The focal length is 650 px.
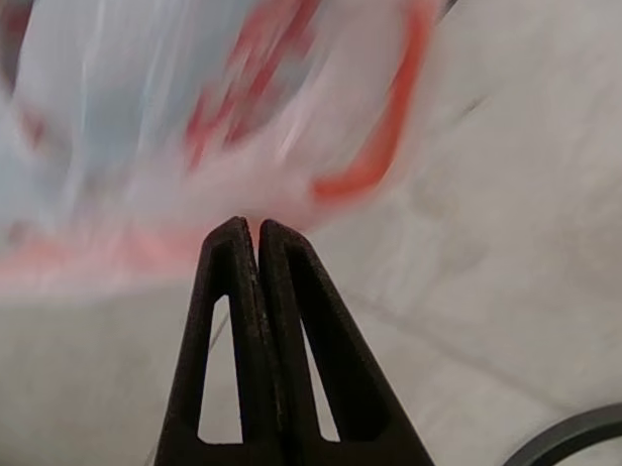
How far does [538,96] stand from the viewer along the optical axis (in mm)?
424

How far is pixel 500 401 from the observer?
0.48m

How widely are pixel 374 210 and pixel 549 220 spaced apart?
0.365 feet

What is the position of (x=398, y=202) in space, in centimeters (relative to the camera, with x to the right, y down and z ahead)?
(5.5, -1.9, 44.6)

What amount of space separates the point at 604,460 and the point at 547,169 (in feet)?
0.72

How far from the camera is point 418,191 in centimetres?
44.4

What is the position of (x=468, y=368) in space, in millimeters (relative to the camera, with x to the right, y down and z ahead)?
(109, 98, 478)

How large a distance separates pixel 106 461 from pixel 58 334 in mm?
118

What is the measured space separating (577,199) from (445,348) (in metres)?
0.13

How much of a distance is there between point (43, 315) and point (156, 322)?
0.09 m

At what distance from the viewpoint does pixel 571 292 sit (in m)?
0.46

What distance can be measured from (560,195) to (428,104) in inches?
4.03

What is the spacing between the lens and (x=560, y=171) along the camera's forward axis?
0.44 meters

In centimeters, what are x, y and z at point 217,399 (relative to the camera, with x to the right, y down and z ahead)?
(-7.3, 12.9, 48.9)

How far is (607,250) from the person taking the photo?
45.2 centimetres

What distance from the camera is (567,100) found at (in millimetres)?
425

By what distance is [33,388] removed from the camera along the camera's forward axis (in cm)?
49.1

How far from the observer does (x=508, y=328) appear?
0.47m
